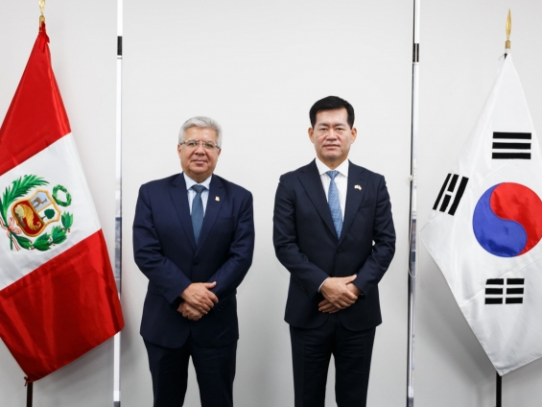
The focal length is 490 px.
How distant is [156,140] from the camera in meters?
2.87

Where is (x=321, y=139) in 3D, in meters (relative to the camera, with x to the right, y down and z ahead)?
(0.23, -0.29, 2.24)

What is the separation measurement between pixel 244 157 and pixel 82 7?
4.24 feet

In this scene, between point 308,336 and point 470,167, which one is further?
point 470,167

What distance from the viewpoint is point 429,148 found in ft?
9.67

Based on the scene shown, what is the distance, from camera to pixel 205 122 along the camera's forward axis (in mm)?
2276

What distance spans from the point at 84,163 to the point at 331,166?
1.50 metres

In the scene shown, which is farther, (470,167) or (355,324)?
(470,167)

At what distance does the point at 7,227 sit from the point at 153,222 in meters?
0.93

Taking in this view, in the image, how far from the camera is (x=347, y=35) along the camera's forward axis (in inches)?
115

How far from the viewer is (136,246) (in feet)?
7.22

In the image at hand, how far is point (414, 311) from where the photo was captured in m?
2.96

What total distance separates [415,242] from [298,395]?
4.02ft

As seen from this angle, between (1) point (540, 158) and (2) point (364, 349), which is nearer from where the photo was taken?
(2) point (364, 349)

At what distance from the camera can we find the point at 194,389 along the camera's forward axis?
291cm

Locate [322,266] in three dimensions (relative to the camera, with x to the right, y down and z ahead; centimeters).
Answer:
(23, 28, 218)

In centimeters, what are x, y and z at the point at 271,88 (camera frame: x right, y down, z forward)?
(0, -68, 289)

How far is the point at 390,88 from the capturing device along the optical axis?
2.91m

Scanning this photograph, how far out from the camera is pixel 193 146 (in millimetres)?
2259

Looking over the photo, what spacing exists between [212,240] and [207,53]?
4.12ft

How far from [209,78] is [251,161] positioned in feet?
1.82
